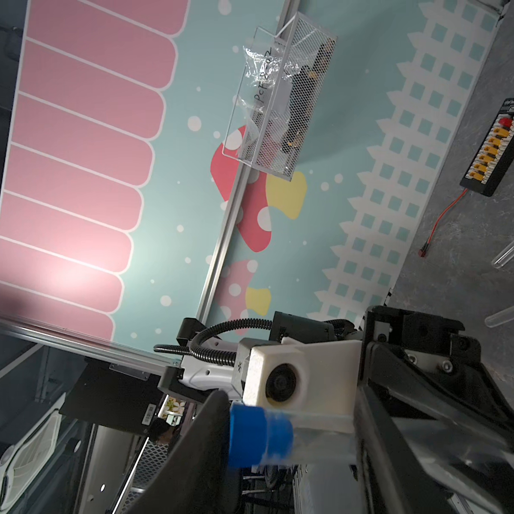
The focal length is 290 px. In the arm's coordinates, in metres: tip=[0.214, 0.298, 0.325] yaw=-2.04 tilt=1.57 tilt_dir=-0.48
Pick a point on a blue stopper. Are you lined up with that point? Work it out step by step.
Blue stopper: at (259, 433)
Spot straight below the gripper: (291, 413)
Offset right in the picture ≈ -0.002 m
Offset up in the picture ≈ -0.008 m
Picture right, in the arm's axes = (cos(yaw), sin(yaw)) = (cos(-2.04), sin(-2.04)) = (-0.452, -0.892)
Picture up, in the arm's axes = (-sin(yaw), cos(yaw)) = (0.892, -0.452)
Move = offset right × picture right + offset up × picture up = -0.002 × (-0.452, -0.892) + (-0.008) × (0.892, -0.452) = (-0.006, 0.005) m
Target = tip + move = (0.214, 0.298) + (-0.006, 0.005) = (0.208, 0.303) m
Length of the move = √((-0.006)² + 0.005²) = 0.008 m
Lined up (within 0.02 m)? 0.008 < 0.02, so yes
